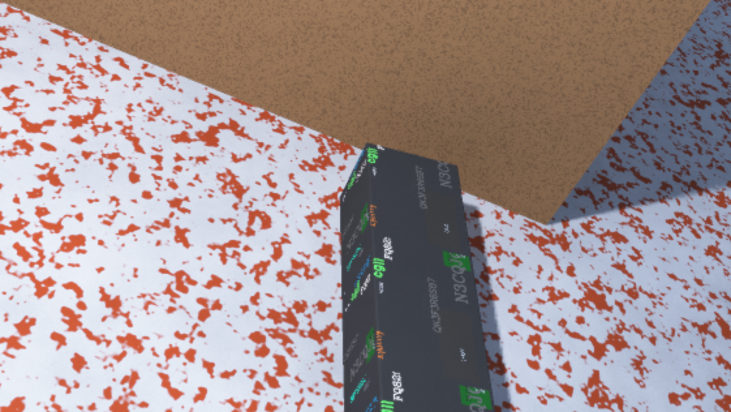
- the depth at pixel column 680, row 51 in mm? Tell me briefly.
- About 720 mm from the camera.
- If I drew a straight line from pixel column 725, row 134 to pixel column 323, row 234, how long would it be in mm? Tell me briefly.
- Around 346 mm.
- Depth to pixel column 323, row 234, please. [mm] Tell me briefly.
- Roughly 448 mm.
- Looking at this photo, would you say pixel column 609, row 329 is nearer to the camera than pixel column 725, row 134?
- yes
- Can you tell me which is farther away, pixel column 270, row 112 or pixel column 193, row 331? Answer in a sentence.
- Pixel column 270, row 112, it's more distant.
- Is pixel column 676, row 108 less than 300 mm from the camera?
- no
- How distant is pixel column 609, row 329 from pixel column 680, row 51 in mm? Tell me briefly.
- Around 327 mm, point to point.
